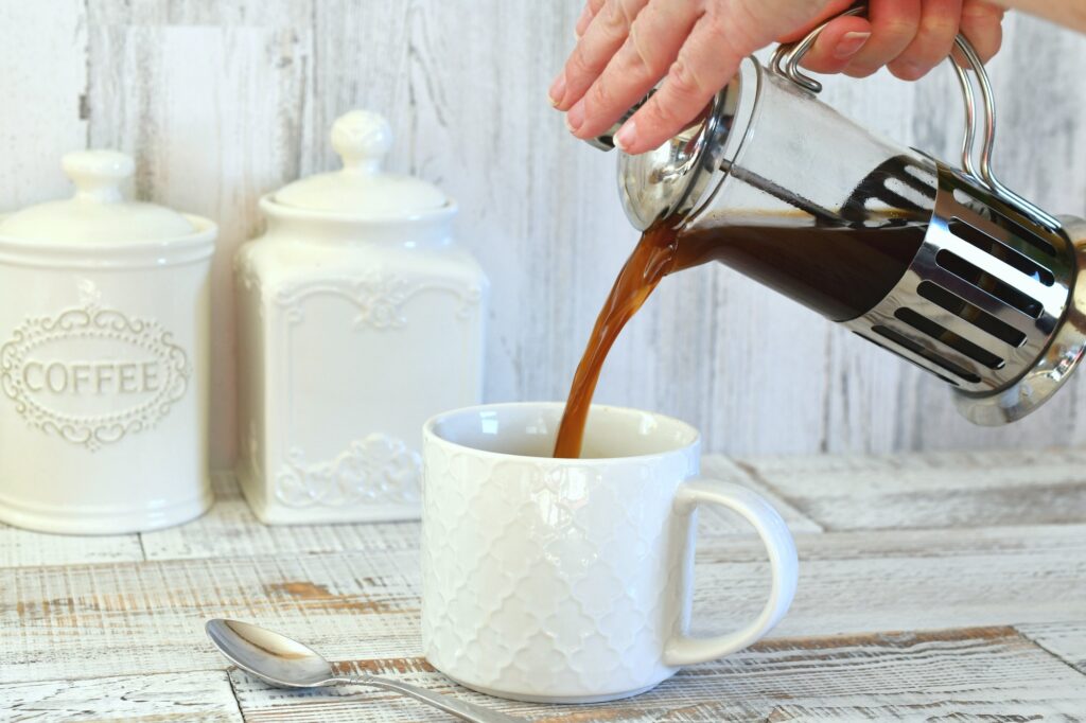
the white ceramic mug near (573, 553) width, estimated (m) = 0.134
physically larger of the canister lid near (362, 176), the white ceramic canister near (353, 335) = white ceramic canister
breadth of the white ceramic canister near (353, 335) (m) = 0.111
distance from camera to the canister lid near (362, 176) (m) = 0.946
